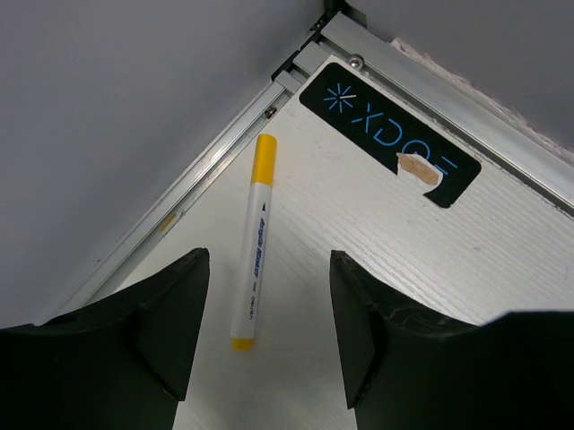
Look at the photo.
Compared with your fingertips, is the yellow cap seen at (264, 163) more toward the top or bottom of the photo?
The yellow cap seen at (264, 163) is closer to the top edge than the fingertips.
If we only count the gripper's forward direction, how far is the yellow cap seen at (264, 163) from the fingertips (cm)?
I'd say 7.6 cm.
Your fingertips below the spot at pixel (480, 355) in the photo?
No.
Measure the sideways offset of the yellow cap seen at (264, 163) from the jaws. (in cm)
It comes to 0.5 cm to the left.
